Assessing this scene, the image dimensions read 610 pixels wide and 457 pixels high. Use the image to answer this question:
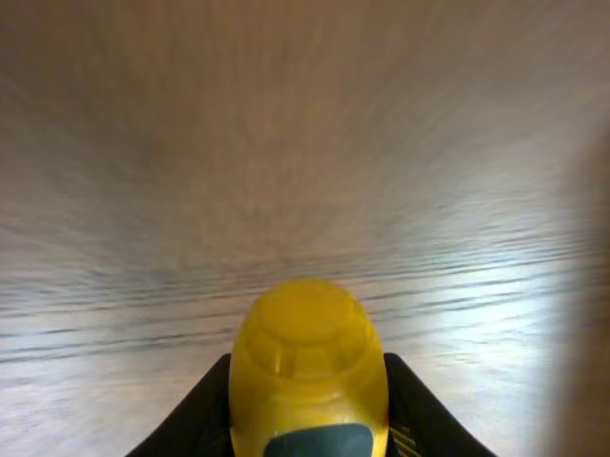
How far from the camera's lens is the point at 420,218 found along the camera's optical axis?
14.3 cm

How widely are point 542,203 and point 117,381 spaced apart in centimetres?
17.1

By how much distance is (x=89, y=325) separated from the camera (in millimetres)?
145

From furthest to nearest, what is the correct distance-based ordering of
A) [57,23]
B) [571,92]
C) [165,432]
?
[571,92], [57,23], [165,432]

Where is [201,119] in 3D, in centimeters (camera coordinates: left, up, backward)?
(3.0, 3.2, -12.2)

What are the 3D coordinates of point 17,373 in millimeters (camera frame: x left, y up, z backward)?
(104, -53, -149)

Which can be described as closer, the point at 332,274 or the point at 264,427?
the point at 264,427

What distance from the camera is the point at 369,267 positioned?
0.488ft

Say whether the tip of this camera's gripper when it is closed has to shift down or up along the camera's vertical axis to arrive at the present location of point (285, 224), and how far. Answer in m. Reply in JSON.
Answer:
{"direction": "up", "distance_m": 0.035}

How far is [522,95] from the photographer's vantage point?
0.427 ft

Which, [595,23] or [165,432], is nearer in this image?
[165,432]

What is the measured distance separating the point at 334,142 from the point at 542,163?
0.074 meters

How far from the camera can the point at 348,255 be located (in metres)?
0.146

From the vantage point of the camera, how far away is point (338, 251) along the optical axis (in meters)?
0.145

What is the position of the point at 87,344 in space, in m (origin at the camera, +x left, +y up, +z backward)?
(0.078, -0.042, -0.148)

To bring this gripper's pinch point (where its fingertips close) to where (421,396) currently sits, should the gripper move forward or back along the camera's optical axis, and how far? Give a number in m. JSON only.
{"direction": "back", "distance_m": 0.025}

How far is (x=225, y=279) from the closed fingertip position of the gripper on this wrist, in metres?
0.059

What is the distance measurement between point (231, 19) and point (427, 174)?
0.076 m

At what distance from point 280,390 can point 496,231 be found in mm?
108

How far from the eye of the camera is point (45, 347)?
0.146 meters

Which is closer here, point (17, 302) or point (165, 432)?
point (165, 432)

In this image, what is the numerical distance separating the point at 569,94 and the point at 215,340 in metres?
0.149

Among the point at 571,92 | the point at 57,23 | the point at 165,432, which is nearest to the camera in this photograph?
the point at 165,432

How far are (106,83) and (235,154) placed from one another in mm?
40

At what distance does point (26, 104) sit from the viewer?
115mm

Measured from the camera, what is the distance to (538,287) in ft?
0.532

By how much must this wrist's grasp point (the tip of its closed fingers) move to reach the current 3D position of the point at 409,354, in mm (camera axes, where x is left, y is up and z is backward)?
(-42, -18, -73)
